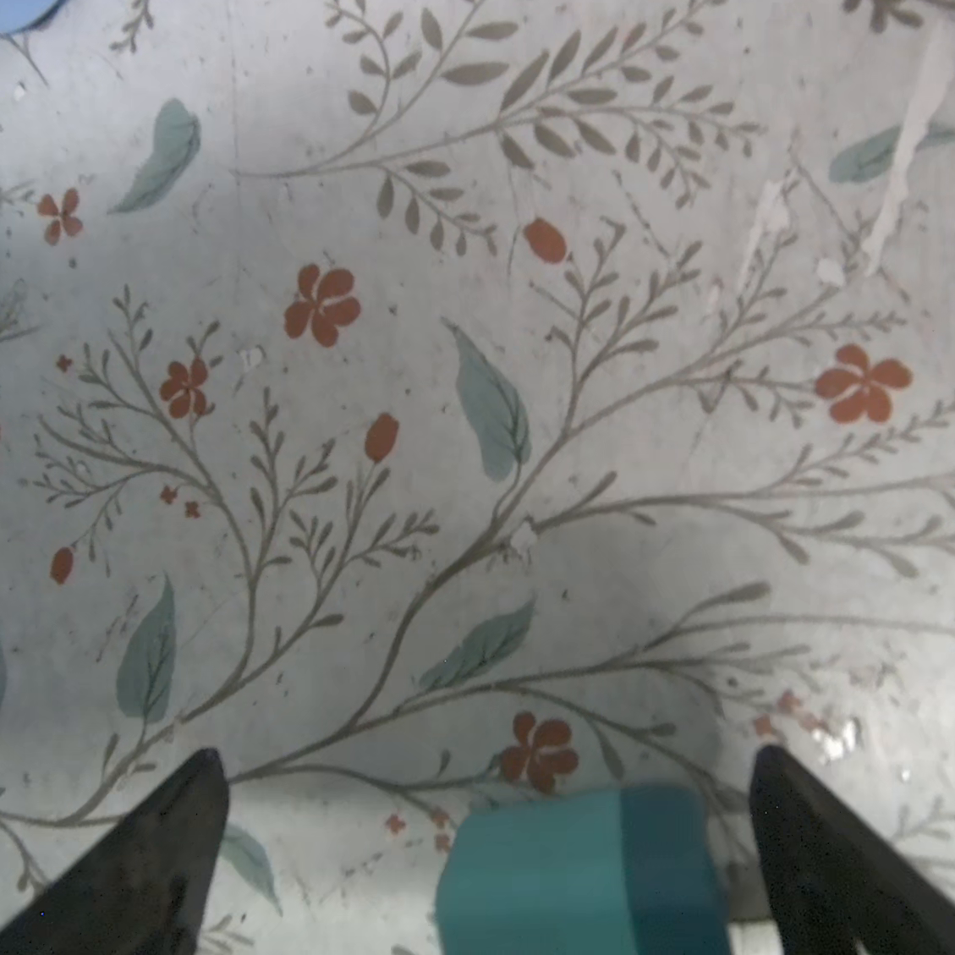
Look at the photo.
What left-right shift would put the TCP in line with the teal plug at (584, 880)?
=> 16 millimeters right
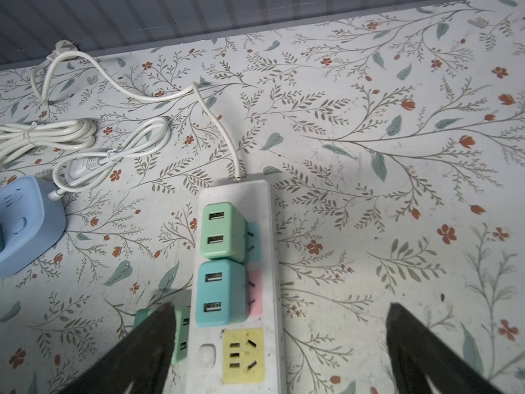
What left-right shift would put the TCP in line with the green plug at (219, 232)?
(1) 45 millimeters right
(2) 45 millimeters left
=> (2)
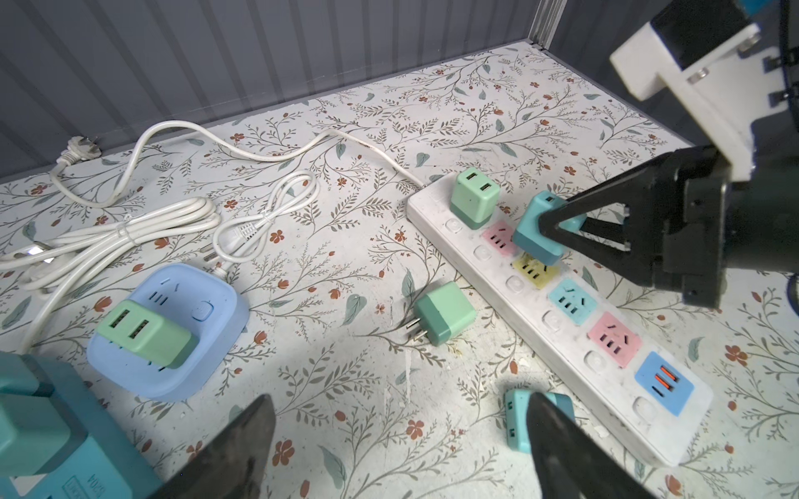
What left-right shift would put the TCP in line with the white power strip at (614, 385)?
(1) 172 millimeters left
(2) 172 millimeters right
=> (2)
